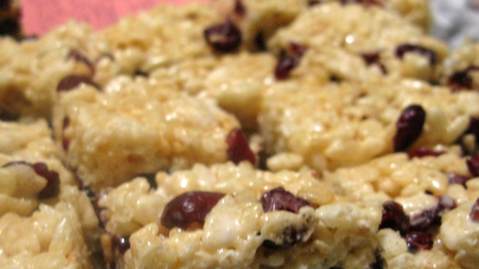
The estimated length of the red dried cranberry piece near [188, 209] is 1.2 centimeters.
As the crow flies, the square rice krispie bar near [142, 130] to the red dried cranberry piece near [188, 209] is 2.6 centimeters.
